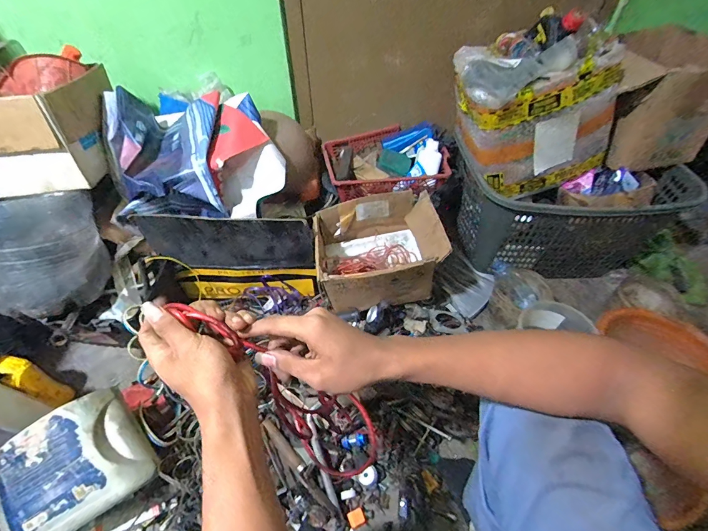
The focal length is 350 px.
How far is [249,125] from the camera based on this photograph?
31.48 inches

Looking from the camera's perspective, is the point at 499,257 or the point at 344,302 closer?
the point at 344,302

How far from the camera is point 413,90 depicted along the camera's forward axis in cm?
100.5

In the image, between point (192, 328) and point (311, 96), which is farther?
point (311, 96)

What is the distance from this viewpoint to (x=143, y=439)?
0.67 meters

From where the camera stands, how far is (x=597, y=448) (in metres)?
0.37

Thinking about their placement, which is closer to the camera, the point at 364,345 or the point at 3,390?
the point at 364,345

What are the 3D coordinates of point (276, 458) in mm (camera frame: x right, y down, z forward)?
(-152, 381, 694)

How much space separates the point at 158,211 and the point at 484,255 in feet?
2.87

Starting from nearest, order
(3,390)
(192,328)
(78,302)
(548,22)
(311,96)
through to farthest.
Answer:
(192,328), (3,390), (548,22), (78,302), (311,96)

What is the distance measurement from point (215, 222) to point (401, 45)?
654 millimetres

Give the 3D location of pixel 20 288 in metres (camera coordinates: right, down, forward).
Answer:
(-0.673, 0.047, 0.712)

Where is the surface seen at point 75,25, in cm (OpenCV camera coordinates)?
(-64.6, -55.6, 81.6)

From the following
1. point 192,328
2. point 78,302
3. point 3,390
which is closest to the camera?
point 192,328

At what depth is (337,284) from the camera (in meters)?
0.82

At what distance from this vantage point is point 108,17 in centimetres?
81.3

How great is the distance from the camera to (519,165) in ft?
2.89

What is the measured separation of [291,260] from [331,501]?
20.86 inches

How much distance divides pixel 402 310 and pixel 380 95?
2.128ft

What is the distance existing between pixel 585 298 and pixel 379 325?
0.68m

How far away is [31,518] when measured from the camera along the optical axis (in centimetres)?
56.8

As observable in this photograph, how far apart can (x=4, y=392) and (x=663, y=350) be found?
4.593 feet

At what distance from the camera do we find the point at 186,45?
87.3 cm
